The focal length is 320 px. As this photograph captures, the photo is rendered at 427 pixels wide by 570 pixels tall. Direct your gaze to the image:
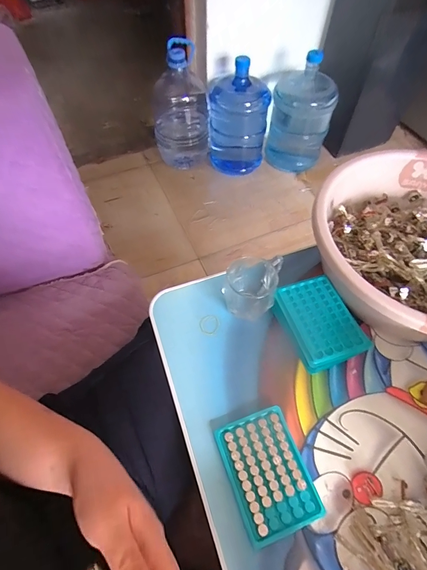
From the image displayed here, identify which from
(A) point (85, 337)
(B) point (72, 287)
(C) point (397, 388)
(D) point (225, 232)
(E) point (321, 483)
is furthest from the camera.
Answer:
(D) point (225, 232)

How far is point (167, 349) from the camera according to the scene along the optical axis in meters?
0.49

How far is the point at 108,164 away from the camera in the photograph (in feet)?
4.57

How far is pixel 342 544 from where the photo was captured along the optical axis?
368 mm

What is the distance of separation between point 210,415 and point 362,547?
22.0 cm

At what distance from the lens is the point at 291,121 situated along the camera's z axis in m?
1.35

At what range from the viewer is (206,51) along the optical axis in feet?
4.71

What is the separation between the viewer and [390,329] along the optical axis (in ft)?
1.63

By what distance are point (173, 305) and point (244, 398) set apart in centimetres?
17.9

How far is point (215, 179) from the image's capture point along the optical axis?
1.45 m

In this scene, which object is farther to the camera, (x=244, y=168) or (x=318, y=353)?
(x=244, y=168)

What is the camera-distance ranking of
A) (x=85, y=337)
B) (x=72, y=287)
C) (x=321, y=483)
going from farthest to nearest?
1. (x=72, y=287)
2. (x=85, y=337)
3. (x=321, y=483)

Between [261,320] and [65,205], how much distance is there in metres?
0.38

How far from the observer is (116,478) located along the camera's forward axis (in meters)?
0.26

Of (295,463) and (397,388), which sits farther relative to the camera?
(397,388)

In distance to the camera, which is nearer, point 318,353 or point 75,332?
point 318,353

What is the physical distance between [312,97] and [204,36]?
52.6 centimetres

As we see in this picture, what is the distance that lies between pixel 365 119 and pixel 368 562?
159.0 centimetres

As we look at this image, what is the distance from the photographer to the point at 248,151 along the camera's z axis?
4.675 feet

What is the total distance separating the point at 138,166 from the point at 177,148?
7.39 inches

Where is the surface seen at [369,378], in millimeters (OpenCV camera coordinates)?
(226, 136, 469)

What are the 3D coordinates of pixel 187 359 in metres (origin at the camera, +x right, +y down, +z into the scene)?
(-0.039, 0.112, 0.488)

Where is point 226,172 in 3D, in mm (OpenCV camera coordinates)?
(61, -505, 1455)
